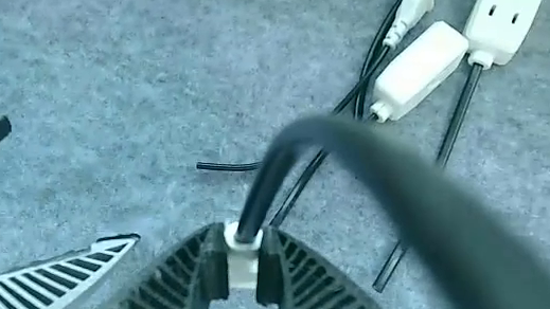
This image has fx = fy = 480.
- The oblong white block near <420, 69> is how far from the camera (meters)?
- 0.234 meters.
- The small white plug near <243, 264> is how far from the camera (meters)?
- 0.122 meters.
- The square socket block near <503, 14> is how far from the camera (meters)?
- 0.248 meters.
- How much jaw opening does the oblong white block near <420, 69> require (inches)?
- 1.0 inches.
